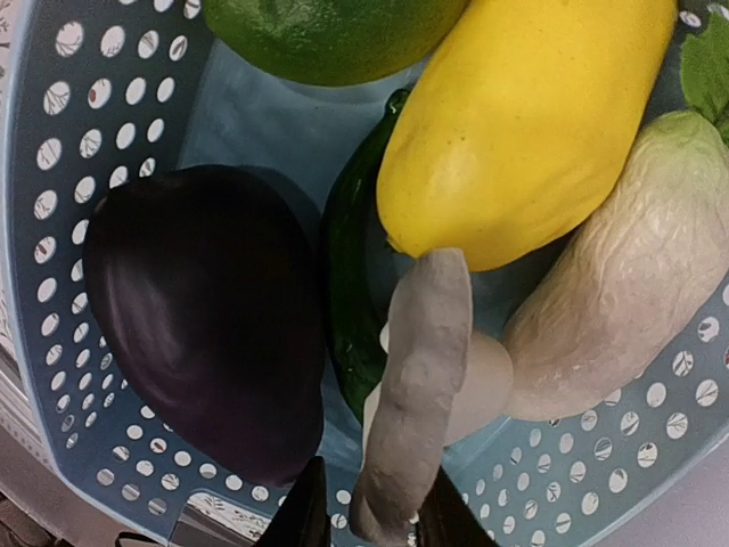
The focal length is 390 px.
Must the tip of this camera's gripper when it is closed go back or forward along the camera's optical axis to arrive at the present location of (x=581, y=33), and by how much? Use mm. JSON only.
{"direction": "back", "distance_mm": 24}

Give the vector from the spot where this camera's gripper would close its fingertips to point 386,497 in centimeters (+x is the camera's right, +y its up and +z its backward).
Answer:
(0.3, 0.6, 2.2)

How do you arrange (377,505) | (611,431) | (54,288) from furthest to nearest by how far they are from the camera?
(611,431) → (54,288) → (377,505)

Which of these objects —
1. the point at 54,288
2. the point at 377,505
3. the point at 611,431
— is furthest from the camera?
the point at 611,431

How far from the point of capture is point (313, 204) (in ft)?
0.465

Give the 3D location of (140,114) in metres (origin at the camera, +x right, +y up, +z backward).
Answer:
(-0.070, 0.049, -0.101)

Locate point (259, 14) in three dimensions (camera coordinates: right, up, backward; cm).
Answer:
(-2.4, 5.8, -7.2)

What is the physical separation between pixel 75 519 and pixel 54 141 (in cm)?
59.1

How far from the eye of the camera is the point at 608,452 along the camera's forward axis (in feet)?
0.371

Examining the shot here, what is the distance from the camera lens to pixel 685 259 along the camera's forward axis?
0.261 ft

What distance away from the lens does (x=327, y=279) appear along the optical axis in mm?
129

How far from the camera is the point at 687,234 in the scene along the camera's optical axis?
0.256 feet

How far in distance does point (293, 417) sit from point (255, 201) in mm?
70

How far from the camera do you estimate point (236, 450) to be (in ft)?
0.374

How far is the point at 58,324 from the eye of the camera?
0.102m

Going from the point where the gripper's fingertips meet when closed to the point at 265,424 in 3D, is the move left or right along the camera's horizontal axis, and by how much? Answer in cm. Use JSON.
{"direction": "left", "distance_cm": 3.3}

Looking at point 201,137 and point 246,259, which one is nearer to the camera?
point 246,259

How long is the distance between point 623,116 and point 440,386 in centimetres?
7.9

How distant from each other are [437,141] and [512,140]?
0.057 ft

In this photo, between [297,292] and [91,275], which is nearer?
[91,275]

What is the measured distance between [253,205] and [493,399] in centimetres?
9.2

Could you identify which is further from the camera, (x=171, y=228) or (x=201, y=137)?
(x=201, y=137)

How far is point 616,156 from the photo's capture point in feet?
0.270

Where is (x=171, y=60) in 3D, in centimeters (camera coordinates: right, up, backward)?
(-6.2, 6.7, -10.0)

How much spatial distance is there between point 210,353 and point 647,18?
5.72 inches

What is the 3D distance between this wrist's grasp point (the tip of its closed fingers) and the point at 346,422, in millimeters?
93

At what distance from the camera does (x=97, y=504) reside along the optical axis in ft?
0.429
